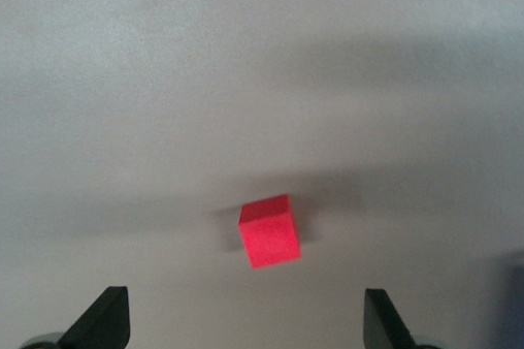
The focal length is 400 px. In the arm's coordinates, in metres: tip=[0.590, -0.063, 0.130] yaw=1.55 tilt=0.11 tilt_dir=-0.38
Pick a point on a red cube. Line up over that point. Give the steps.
Red cube: at (267, 229)
Going straight down, the gripper lands at: (261, 231)
Offset right in the picture ~ 0.004 m
Offset up in the picture ~ 0.001 m
Picture right, in the arm's axes = (cos(yaw), sin(yaw)) = (cos(1.55), sin(1.55)) = (0.021, 1.000)
Picture up, in the arm's axes = (-sin(yaw), cos(yaw)) = (-1.000, 0.021)
Move = offset right * picture right + offset up * picture up = 0.004 * (0.021, 1.000) + 0.001 * (-1.000, 0.021) = (-0.001, 0.004) m
Target = tip + move = (0.590, -0.063) + (-0.001, 0.004) = (0.589, -0.059) m
Distance to move = sqrt((-0.001)**2 + 0.004**2) = 0.004 m
Lined up already (within 0.02 m)? 0.004 < 0.02, so yes
